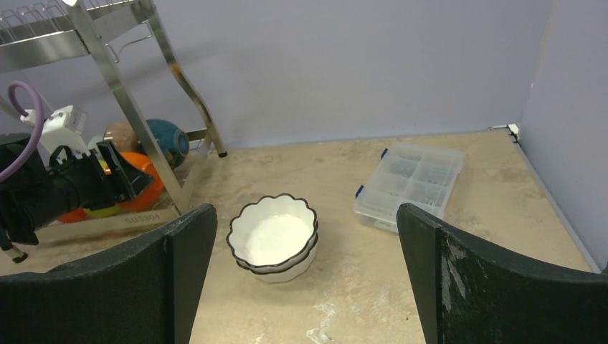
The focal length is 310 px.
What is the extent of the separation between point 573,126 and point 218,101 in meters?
0.712

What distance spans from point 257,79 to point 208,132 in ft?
0.562

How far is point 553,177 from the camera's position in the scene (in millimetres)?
551

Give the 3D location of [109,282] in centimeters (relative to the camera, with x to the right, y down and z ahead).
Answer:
(-4.6, 2.4, 7.0)

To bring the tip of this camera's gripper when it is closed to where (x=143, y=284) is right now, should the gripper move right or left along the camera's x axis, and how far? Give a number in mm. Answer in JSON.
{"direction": "left", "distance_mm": 44}

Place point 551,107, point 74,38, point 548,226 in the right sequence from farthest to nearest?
point 551,107, point 548,226, point 74,38

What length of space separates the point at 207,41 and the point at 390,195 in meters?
0.510

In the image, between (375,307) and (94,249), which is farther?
(94,249)

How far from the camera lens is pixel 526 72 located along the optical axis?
0.619 meters

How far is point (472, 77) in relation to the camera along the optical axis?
64.2 cm

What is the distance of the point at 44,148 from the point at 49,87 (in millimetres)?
516

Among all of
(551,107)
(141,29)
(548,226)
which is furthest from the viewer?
(141,29)

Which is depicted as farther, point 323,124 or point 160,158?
point 323,124

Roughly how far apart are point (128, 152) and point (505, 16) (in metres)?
0.760

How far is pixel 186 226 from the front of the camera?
0.375ft

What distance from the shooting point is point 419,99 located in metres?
0.688

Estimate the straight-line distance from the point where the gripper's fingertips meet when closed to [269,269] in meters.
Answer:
0.310

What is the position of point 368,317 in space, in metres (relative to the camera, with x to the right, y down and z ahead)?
(0.078, 0.186, 0.410)

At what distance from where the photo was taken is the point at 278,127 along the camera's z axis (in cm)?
78.6

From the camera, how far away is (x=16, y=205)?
37.0cm

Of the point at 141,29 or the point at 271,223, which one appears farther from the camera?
the point at 141,29

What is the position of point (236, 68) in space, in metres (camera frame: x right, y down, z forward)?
(-0.168, -0.248, 0.707)

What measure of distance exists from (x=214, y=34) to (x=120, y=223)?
428mm

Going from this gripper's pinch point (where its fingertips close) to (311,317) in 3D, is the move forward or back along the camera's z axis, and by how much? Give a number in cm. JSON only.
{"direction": "forward", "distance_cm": 27.4}

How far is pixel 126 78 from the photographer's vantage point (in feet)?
2.508

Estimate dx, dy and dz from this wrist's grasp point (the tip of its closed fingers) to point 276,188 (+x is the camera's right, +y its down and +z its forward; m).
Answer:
(-0.069, 0.007, 0.504)

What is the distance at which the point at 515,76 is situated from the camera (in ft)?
2.056
